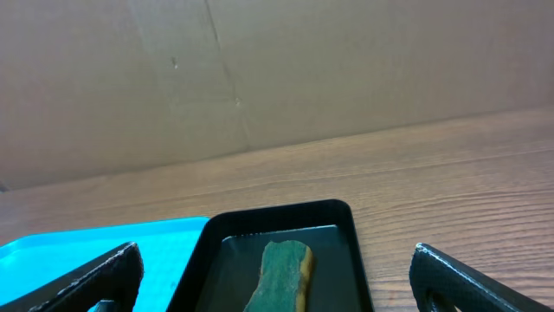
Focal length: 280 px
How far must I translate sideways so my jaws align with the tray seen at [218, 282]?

Centering the tool tip on the tray seen at [218, 282] calls for a sideways translation of 2.6 inches to the left.

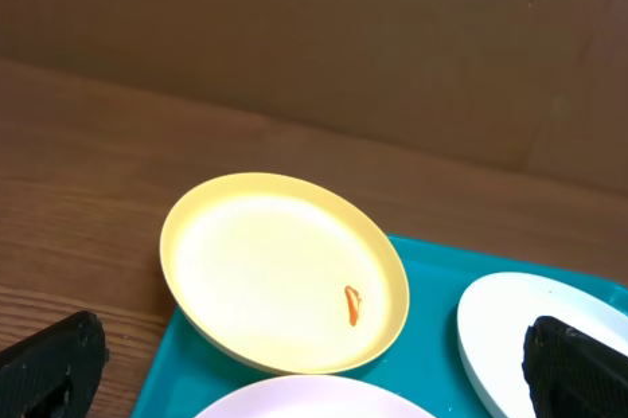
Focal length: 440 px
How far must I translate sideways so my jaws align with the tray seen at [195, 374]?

Centering the tool tip on the tray seen at [195, 374] calls for a sideways translation of 2.8 inches to the left.

